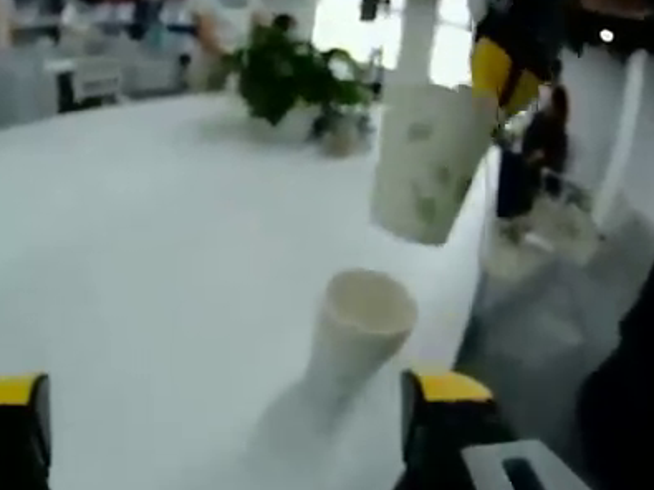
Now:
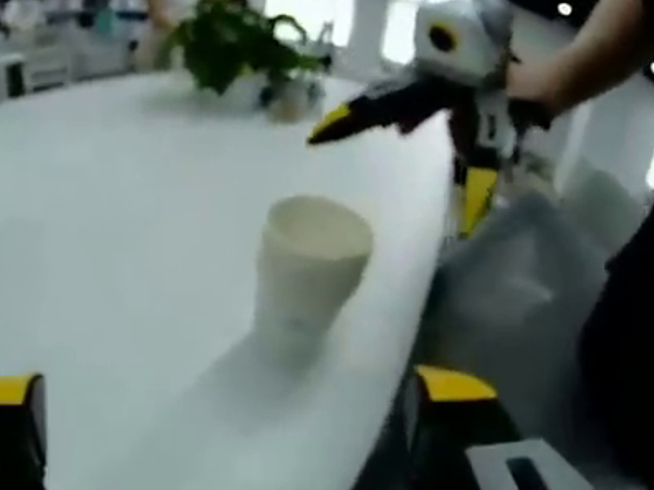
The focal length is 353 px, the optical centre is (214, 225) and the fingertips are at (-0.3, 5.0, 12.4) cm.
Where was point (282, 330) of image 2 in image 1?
[333, 384]
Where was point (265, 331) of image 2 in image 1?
[317, 384]
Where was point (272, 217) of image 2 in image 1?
[330, 292]
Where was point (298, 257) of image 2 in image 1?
[355, 329]
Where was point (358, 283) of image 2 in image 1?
[402, 349]
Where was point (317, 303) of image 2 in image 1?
[364, 362]
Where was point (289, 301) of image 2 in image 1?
[342, 361]
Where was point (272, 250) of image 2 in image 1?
[331, 320]
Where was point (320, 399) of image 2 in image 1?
[357, 443]
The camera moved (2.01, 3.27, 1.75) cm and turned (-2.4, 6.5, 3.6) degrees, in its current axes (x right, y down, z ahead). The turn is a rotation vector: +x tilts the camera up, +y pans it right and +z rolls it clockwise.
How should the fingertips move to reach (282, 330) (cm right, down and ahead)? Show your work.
Same point in image 1: (333, 384)
Lens distortion: too large to triangulate
Depth by eye ≈ 23.4 cm
Right of the camera ≈ 4.7 cm
Down from the camera ≈ 7.3 cm
Offset = (right, down, depth) - fingertips = (4.7, 7.3, 23.4) - (-0.3, 5.0, 12.4) = (5.0, 2.3, 11.0) cm
Is that point where the fingertips would close? no
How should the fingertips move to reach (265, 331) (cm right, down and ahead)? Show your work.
Same point in image 1: (317, 384)
Lens distortion: too large to triangulate
Depth by eye ≈ 25.1 cm
Right of the camera ≈ 3.8 cm
Down from the camera ≈ 7.9 cm
Offset = (right, down, depth) - fingertips = (3.8, 7.9, 25.1) - (-0.3, 5.0, 12.4) = (4.1, 2.9, 12.7) cm
Is that point where the fingertips would close? no
